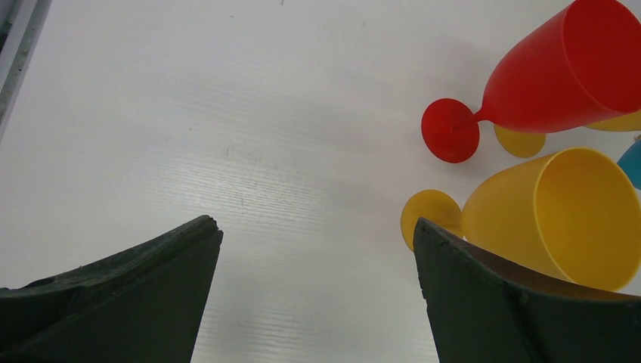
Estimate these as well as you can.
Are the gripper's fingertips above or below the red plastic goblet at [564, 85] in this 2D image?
below
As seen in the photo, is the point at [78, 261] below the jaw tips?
yes
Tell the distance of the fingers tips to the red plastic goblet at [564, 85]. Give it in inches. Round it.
7 inches
